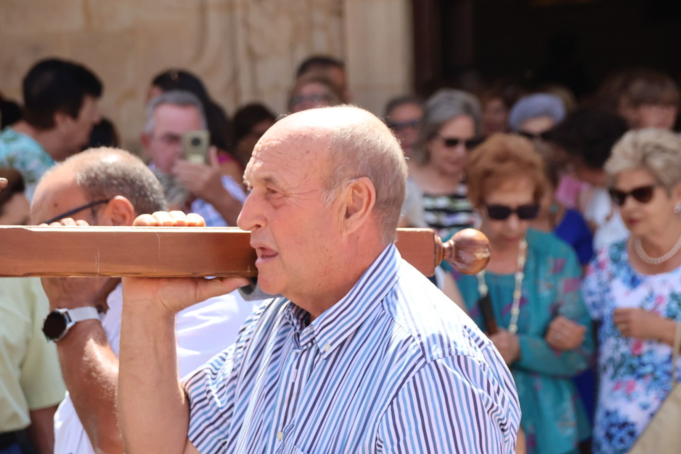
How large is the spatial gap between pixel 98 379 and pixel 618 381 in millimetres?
3549

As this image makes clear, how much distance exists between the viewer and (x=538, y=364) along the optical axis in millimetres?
7508

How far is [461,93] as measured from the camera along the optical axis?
10.1m

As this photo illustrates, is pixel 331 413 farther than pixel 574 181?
No

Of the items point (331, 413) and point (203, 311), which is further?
point (203, 311)

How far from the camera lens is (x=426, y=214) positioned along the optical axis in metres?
9.41

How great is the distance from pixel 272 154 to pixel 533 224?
5.89 meters

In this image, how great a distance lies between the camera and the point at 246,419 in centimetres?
391

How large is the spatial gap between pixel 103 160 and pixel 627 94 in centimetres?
636

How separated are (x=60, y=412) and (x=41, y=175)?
396 cm

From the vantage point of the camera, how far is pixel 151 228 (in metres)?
3.69

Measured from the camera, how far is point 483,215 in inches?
324

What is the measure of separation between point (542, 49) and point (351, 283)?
23.5 metres

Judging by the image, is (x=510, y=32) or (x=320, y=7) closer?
(x=320, y=7)

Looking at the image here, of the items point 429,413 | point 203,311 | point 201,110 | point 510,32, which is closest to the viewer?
point 429,413

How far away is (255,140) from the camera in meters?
10.9

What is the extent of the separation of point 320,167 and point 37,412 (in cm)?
371

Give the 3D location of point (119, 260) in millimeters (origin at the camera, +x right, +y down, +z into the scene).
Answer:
(-442, 68, 3619)

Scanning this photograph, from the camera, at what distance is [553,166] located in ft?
32.3

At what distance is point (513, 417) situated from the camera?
11.5ft

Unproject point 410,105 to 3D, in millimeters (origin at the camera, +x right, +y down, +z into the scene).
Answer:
(419, -722, 10805)

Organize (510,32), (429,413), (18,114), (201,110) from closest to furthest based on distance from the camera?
(429,413) < (201,110) < (18,114) < (510,32)

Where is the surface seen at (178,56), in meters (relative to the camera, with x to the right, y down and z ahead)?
(-1.16, -1.22, 13.00)
